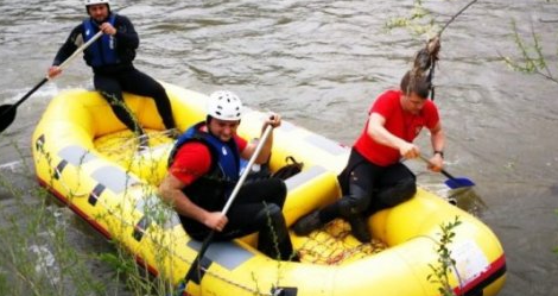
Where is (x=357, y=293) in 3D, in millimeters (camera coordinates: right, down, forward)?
(413, 756, 3201)

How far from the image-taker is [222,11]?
10638 millimetres

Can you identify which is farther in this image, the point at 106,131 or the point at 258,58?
the point at 258,58

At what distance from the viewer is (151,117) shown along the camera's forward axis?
594cm

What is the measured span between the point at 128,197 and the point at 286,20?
682cm

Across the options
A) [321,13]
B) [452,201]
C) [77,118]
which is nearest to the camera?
[452,201]

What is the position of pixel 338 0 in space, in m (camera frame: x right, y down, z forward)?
(1.07, -2.62, 10.91)

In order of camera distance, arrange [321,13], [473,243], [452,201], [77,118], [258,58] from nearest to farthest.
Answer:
[473,243], [452,201], [77,118], [258,58], [321,13]

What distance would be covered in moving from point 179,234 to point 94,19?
2.66 metres

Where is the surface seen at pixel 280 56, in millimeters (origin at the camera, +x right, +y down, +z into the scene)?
(27, -1285, 8661)

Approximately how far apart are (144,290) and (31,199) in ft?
6.16

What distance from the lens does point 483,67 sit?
7.83 meters

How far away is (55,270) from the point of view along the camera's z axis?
444 cm

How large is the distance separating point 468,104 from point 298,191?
355 centimetres

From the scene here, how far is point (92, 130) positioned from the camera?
5682 mm

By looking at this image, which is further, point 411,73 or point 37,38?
point 37,38

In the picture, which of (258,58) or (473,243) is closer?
(473,243)

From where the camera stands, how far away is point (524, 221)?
482cm

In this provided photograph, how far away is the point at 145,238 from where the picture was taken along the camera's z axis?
3.63m

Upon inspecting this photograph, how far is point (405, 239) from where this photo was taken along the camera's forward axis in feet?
12.8

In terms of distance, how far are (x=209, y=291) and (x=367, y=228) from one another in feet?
4.01

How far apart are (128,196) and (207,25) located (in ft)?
21.8

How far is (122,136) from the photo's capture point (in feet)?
19.3
